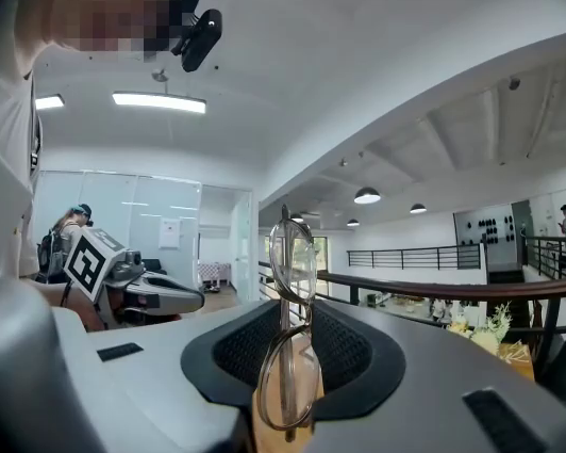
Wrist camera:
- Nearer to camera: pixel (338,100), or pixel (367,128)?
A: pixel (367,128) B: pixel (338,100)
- A
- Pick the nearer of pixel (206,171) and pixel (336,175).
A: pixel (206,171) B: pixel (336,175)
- A
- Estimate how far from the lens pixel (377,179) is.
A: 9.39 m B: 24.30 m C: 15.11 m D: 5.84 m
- D
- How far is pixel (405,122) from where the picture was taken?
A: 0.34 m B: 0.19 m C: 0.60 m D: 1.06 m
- D
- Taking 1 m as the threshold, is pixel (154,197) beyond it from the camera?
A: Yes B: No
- A
